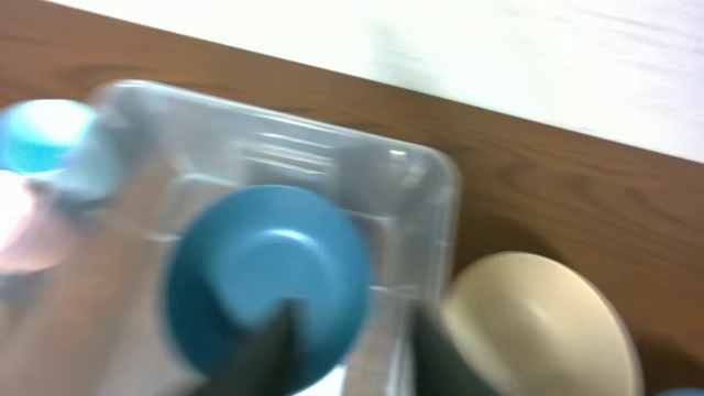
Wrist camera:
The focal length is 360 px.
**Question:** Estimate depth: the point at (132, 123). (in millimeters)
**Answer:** ~285 millimeters

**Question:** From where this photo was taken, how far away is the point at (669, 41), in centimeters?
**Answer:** ~32.5 centimeters

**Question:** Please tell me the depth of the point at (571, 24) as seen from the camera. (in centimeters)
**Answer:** ~32.7 centimeters

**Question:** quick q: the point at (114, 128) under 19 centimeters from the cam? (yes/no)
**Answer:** no

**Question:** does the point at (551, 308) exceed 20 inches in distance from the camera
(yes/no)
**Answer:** no

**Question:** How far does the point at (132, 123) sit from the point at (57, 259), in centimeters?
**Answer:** ~15.9 centimeters

